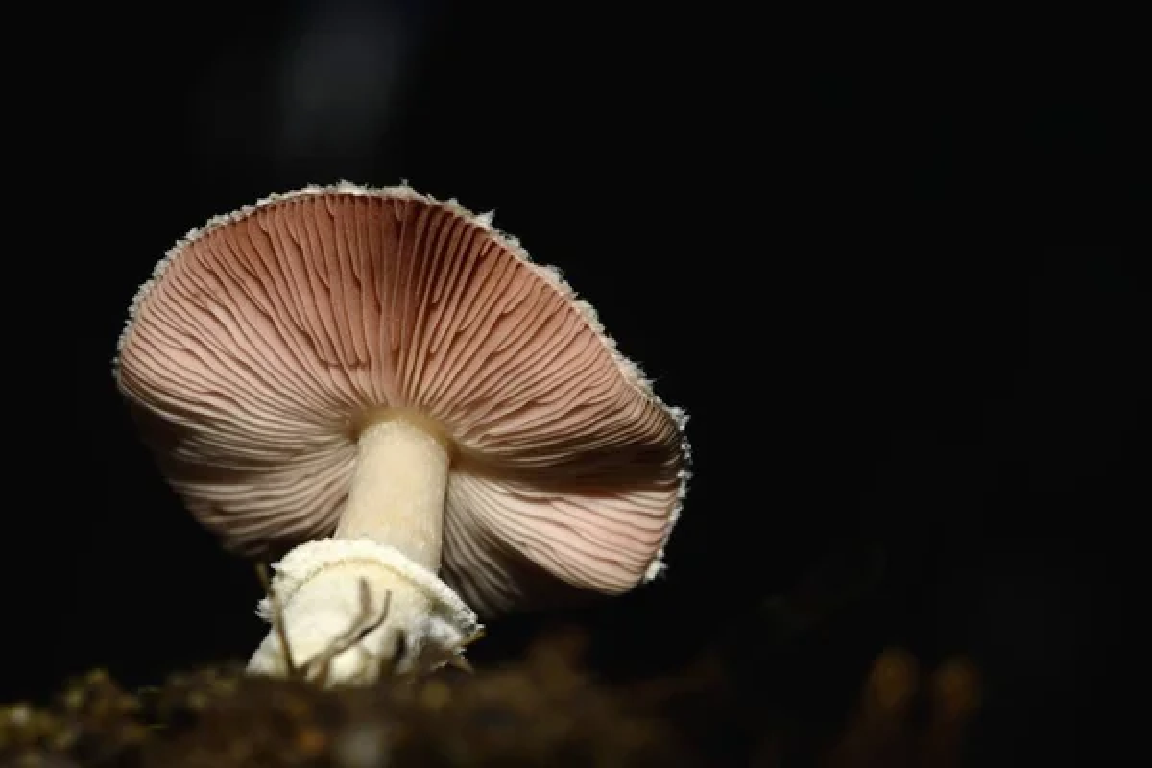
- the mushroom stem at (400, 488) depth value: 0.24 metres
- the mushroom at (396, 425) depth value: 0.25 metres
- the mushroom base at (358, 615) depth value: 0.22 metres
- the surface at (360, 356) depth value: 0.24 metres
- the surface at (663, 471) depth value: 0.25 metres
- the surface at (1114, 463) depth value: 0.29 metres
